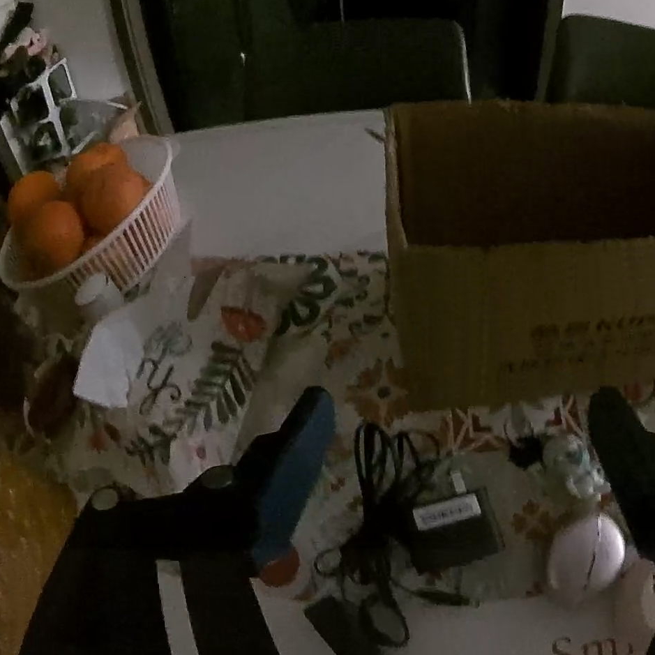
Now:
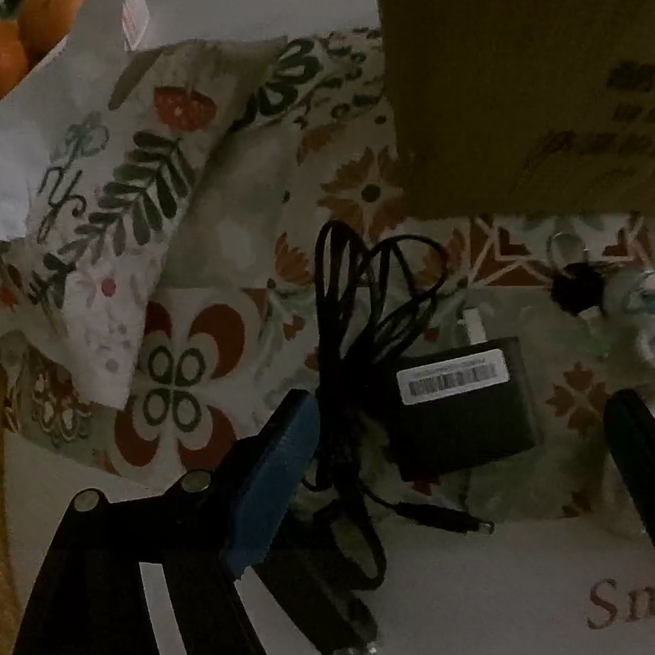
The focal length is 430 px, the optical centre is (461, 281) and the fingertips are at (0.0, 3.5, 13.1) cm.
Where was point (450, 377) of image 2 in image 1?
[445, 512]
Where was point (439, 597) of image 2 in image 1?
[445, 652]
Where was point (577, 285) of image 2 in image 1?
[524, 452]
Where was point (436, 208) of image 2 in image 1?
[429, 404]
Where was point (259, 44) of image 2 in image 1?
[290, 271]
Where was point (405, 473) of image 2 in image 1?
[420, 571]
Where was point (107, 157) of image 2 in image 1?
[192, 358]
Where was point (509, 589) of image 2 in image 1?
[494, 645]
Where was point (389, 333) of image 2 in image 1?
[405, 488]
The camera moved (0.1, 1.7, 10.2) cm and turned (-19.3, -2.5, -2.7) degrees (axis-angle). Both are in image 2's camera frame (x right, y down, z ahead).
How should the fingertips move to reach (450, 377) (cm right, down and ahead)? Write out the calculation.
Same point in image 1: (445, 512)
Lens distortion: too large to triangulate
Depth ≈ 14.1 cm
Right of the camera = (x - centre x) × depth / focal length = (450 - 461) × 14.1 / 430 = -0.4 cm
Down from the camera = (y - centre y) × depth / focal length = (377 - 281) × 14.1 / 430 = 3.1 cm
Offset = (right, down, depth) - fingertips = (-0.4, 3.1, 14.1) - (0.0, 3.5, 13.1) = (-0.4, -0.4, 1.0) cm
Is that point where the fingertips would close? maybe
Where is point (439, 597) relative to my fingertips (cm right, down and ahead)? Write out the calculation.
Same point in image 1: (445, 652)
Lens distortion: too large to triangulate
Depth ≈ 13.7 cm
Right of the camera ≈ -0.9 cm
Down from the camera ≈ 12.6 cm
Offset = (right, down, depth) - fingertips = (-0.9, 12.6, 13.7) - (0.0, 3.5, 13.1) = (-0.9, 9.1, 0.6) cm
Is that point where the fingertips would close? no
